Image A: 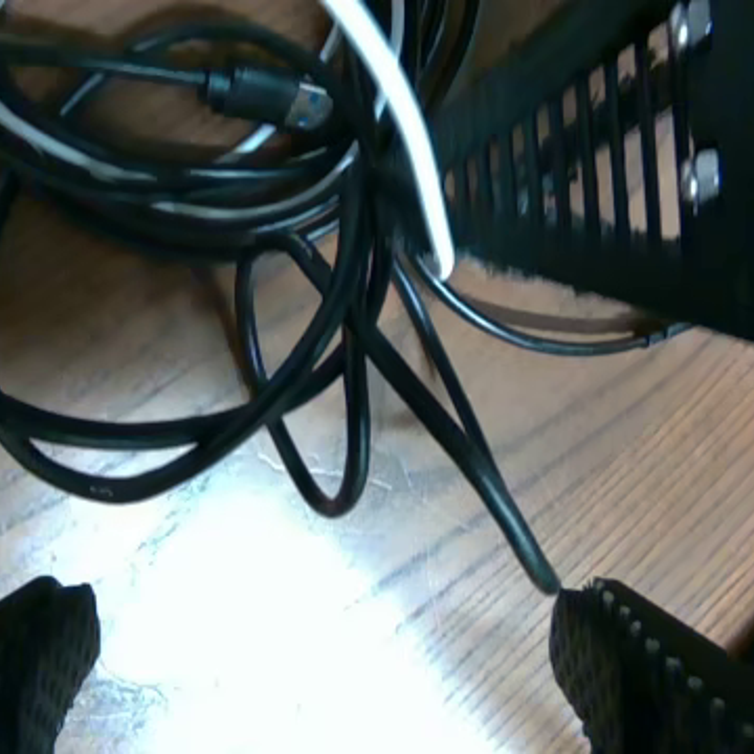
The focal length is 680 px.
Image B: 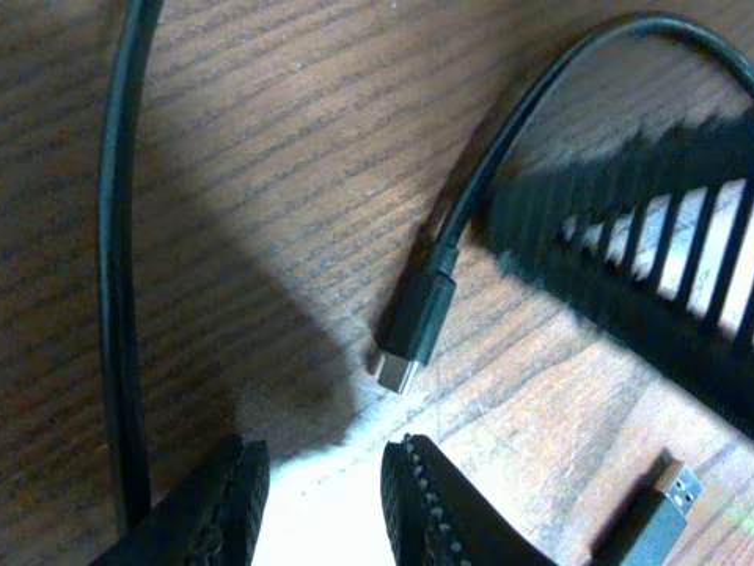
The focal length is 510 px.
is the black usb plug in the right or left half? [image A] left
